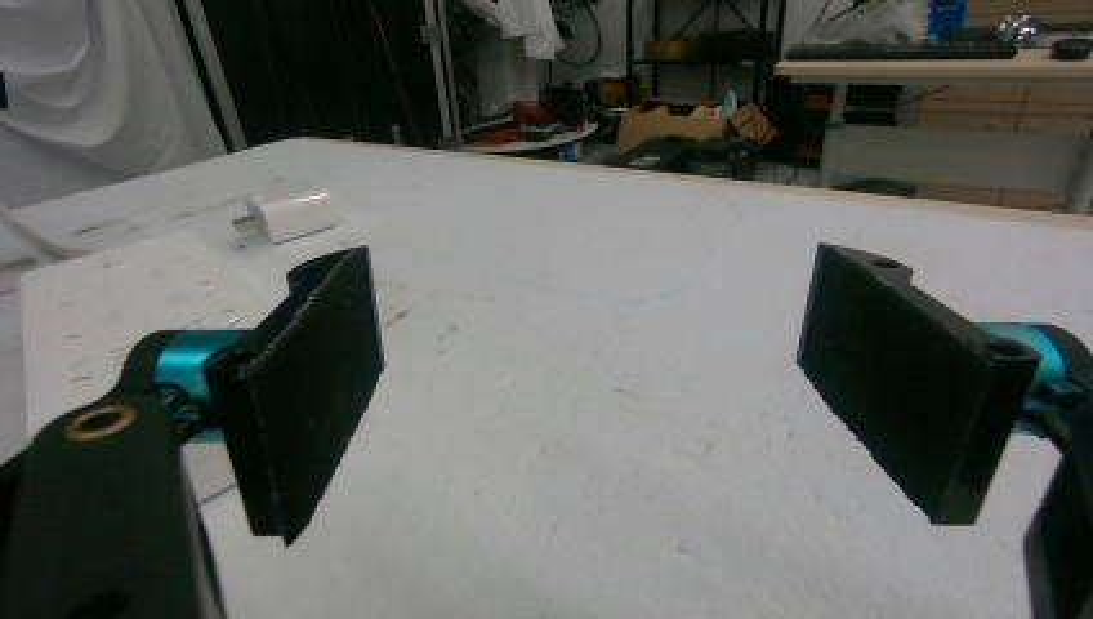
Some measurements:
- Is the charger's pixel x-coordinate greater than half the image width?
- no
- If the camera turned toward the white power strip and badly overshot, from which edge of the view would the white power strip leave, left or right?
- right
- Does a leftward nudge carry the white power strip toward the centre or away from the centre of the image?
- away from the centre
